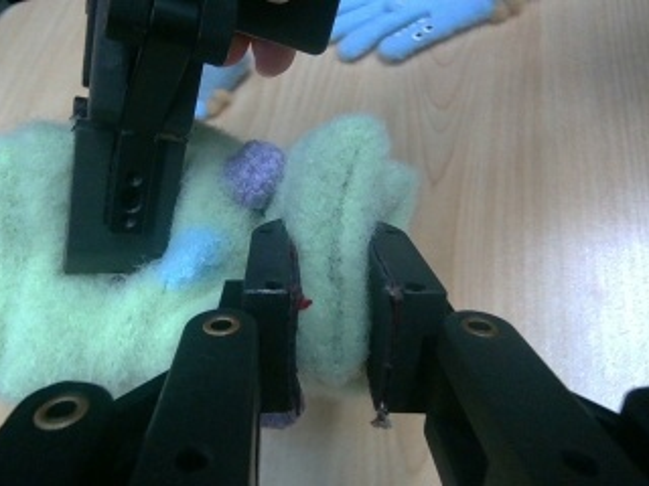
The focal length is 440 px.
**Question:** Does the camera see the fluffy pale green sock at pixel (37, 294) at a greater distance than the spot at (589, 227)?
**Answer:** no

**Question:** More than 1.6 in between the camera and the spot at (207, 288)?
**Answer:** yes

**Question:** distance from camera to the spot at (140, 296)?
**Answer:** 3.8 in

**Question:** camera to the spot at (86, 288) distance pls
**Answer:** 3.8 in

**Question:** If I'm looking through this camera, how far away is the spot at (364, 343)?
**Answer:** 3.3 in

**Question:** How far apart, point to point, are the spot at (7, 363) and the fluffy pale green sock at pixel (37, 294)?
**Answer:** 0.6 in

**Question:** Need depth of the spot at (7, 363) from the camera.
**Answer:** 3.5 in

**Question:** For this image, determine the depth of the spot at (41, 329).
**Answer:** 3.6 in

